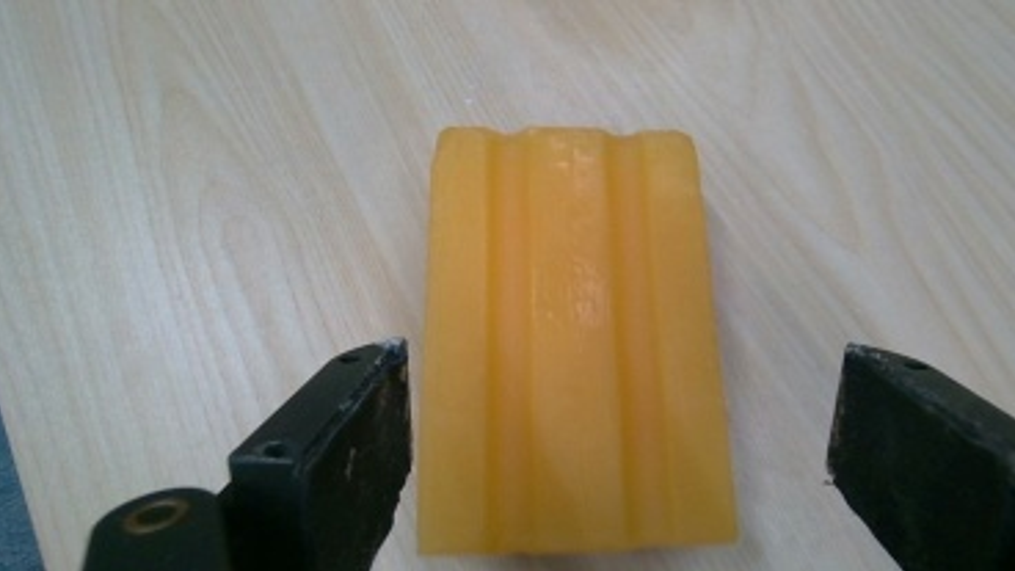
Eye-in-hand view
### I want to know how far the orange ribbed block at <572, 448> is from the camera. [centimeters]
Depth: 13.6 centimeters.

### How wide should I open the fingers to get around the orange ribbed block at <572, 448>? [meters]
I'd put it at 0.069 meters.

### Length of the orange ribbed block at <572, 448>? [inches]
Around 4.1 inches long.

